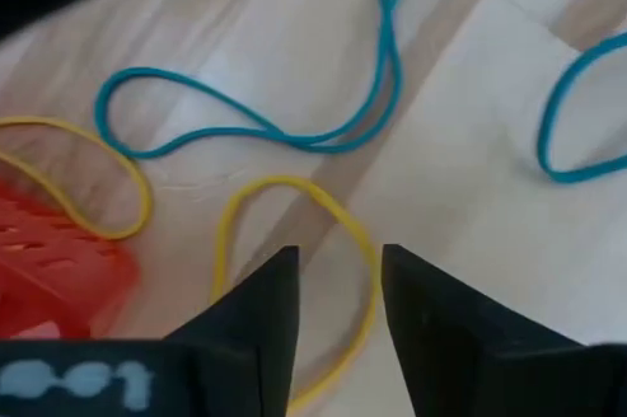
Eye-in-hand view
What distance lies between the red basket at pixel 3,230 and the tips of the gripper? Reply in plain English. The distance from the fingertips to the red basket at pixel 3,230 is 3 in.
